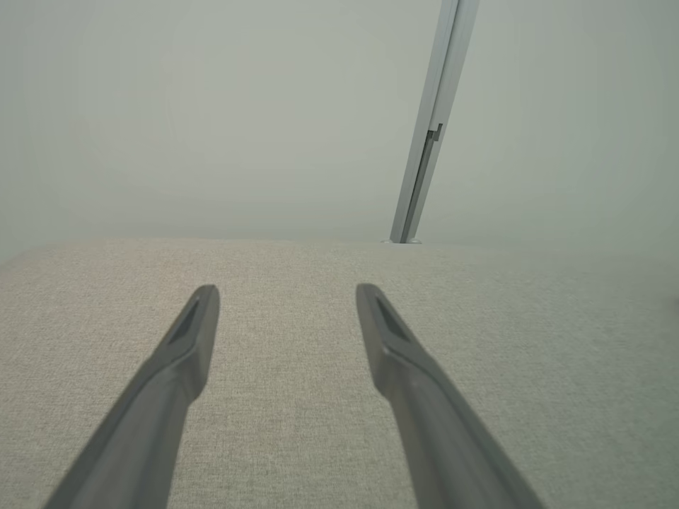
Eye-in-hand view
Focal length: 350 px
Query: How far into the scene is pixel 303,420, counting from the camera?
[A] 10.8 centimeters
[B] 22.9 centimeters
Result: B
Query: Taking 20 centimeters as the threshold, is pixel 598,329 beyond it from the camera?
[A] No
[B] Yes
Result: B
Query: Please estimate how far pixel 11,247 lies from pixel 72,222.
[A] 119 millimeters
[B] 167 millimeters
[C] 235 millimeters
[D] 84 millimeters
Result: B
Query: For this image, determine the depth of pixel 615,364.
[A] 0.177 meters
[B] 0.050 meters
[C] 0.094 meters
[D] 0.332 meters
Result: D
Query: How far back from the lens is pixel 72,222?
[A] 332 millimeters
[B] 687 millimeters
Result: B
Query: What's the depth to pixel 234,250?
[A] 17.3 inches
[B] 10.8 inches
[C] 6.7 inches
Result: A
